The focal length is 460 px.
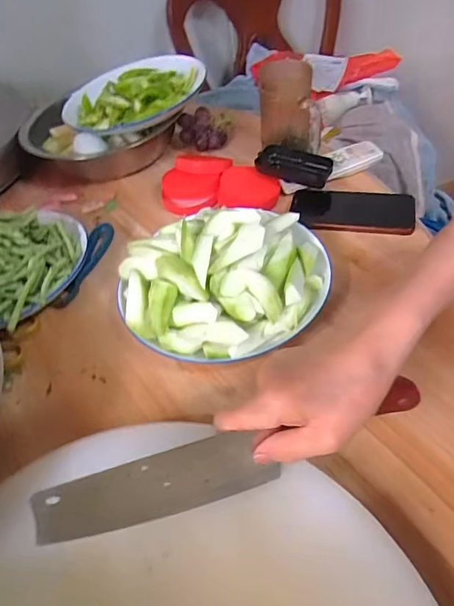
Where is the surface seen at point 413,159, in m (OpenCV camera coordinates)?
(0.400, -0.307, 0.974)

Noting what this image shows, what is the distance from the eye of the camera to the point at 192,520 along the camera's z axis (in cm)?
35.4

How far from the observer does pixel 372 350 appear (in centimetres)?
30.5

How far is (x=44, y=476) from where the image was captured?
0.386m

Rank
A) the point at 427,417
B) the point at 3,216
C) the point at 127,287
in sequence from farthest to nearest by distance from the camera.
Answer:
the point at 3,216
the point at 127,287
the point at 427,417

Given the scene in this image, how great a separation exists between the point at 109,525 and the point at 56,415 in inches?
7.17

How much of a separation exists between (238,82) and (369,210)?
53.0 cm

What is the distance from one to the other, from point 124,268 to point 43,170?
1.216ft

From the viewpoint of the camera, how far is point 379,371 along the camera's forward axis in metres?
0.302

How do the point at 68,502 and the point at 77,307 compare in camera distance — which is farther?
the point at 77,307

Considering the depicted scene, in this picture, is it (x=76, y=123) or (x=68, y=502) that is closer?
(x=68, y=502)

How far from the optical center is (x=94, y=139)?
68.9cm

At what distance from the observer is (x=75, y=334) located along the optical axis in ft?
1.779

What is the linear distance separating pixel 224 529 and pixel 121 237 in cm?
43.0

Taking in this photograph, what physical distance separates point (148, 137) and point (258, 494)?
566 mm

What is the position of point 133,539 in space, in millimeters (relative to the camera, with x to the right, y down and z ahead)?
(-71, 178, 343)

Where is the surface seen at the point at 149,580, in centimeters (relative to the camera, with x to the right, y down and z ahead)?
(-5.6, 20.1, 33.0)

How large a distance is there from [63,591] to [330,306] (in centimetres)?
37.6

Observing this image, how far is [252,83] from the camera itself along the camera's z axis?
3.282 ft

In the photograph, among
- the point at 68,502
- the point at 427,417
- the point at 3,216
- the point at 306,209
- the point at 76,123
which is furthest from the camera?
the point at 76,123

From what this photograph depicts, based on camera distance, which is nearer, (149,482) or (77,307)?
(149,482)

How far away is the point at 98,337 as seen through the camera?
536 mm

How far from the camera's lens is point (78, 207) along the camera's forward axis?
70.5cm
